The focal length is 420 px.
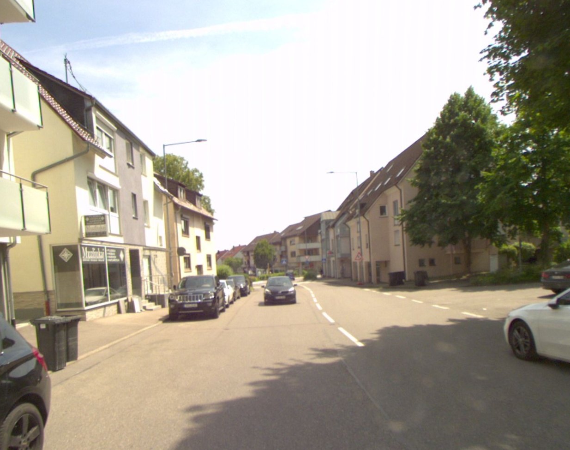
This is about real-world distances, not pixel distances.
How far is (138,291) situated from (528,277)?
22.6m

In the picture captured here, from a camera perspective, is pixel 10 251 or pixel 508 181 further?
pixel 508 181

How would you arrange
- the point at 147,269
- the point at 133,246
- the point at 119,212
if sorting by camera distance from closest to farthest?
1. the point at 119,212
2. the point at 133,246
3. the point at 147,269

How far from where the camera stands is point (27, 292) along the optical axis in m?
13.8

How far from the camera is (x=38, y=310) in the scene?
1381 centimetres

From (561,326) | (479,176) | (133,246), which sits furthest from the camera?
(479,176)

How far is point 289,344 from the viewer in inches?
391

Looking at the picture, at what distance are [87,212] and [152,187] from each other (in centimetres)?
909

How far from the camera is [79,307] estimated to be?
1559cm

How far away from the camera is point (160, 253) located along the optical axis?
2443 cm

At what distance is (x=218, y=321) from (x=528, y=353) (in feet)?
36.8

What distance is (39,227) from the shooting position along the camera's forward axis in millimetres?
10250

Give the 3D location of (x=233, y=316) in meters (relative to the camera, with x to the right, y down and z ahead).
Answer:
(-2.21, 3.88, 17.30)

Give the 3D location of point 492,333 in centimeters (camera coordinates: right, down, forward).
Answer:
(518, 277, 1074)

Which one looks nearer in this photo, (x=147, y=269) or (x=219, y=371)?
(x=219, y=371)

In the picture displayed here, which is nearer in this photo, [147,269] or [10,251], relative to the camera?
[10,251]

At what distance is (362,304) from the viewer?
20.5 metres

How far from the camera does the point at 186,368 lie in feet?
24.6

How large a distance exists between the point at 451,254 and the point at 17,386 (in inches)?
1440

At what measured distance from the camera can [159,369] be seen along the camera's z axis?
7478 mm

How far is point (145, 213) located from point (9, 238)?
42.7 ft

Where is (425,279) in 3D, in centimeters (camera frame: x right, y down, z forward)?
(969, 385, 2985)

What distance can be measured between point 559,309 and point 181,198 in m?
29.3
